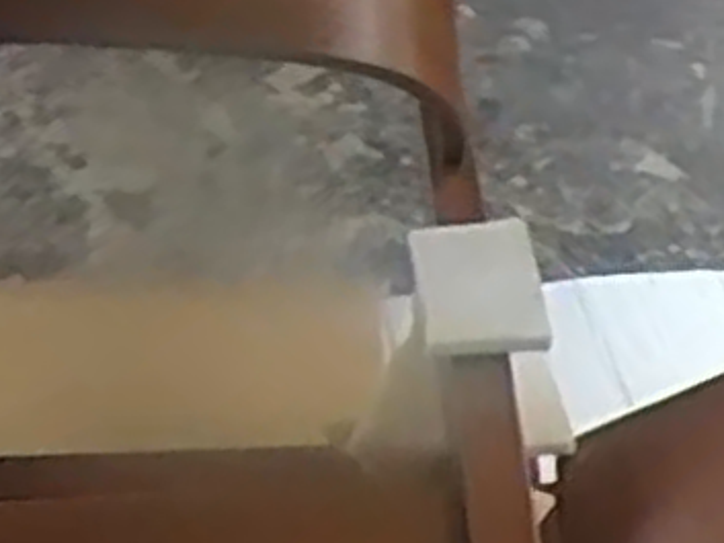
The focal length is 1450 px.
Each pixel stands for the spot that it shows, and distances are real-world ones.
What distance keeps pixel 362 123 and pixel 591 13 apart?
0.374 m

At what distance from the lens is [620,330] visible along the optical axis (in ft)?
3.573

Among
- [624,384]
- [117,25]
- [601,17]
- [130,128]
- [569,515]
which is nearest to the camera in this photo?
[569,515]

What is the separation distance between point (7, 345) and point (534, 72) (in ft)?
2.357

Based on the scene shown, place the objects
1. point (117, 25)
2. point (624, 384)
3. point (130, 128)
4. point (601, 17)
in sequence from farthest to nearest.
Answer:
point (601, 17) → point (130, 128) → point (624, 384) → point (117, 25)

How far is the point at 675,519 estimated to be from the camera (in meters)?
0.652

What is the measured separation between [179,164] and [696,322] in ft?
1.842

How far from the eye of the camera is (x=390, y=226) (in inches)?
53.17

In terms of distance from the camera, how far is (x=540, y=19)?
5.412ft

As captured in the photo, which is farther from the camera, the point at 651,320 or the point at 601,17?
the point at 601,17

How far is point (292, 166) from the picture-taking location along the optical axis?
1425mm

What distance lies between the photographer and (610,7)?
67.09 inches

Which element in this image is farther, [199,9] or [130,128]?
[130,128]

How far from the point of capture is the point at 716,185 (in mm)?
1427

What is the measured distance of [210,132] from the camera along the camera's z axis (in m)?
1.449

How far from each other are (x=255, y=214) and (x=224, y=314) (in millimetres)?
285

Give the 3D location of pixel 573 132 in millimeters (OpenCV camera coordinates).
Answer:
(221, -146, 1499)

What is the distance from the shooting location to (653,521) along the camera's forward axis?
2.150 ft

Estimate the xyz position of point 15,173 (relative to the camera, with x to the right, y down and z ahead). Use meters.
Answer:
(-0.333, -0.096, 1.420)

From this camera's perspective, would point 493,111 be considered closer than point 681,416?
No

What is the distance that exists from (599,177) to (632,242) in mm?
106

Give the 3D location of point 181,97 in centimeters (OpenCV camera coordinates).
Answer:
(-18.1, -17.6, 146.2)

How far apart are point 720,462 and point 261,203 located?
2.531ft
